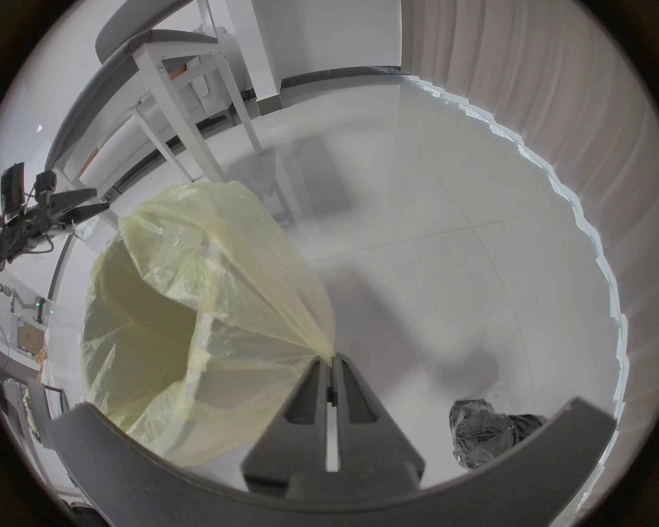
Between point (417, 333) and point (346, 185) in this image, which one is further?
point (346, 185)

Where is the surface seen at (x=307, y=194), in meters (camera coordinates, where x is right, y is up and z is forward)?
(-0.056, 0.181, 0.438)

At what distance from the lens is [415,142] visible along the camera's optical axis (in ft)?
1.655

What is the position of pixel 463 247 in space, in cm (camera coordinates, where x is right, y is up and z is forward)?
(28.4, 3.6, 31.9)

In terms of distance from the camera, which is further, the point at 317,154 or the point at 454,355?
the point at 317,154

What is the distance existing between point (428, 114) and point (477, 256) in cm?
79.6

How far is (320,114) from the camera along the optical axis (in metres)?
0.695

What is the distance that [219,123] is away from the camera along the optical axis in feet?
2.952

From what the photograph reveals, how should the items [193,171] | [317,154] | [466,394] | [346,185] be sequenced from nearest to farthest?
[466,394]
[346,185]
[317,154]
[193,171]

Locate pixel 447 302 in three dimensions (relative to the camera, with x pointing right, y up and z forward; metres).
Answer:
(0.211, -0.069, 0.279)

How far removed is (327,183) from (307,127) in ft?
1.360

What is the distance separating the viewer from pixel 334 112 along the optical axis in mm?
687

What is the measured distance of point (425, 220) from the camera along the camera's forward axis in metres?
0.360

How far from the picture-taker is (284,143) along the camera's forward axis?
0.590 meters

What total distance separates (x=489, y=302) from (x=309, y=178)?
0.519 metres

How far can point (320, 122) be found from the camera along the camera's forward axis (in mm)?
647

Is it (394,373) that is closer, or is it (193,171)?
(394,373)

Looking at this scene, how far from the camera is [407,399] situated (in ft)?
0.730

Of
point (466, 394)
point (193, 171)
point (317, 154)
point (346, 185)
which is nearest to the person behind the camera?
point (466, 394)

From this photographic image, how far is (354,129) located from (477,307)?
2.296ft

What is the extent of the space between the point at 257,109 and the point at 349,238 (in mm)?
1230

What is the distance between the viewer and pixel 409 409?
21.5cm

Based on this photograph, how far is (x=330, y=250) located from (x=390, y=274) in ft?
0.411
